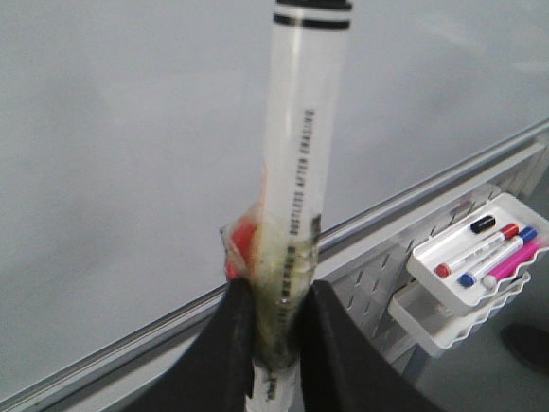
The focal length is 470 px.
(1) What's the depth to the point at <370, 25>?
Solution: 24.5 centimeters
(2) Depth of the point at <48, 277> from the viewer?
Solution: 21.4 centimeters
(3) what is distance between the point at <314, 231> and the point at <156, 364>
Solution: 25.3 centimeters
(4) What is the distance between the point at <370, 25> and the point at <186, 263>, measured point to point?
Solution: 16.7 centimeters
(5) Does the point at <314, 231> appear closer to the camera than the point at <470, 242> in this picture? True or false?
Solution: true
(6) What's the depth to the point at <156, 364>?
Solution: 32.2 centimeters
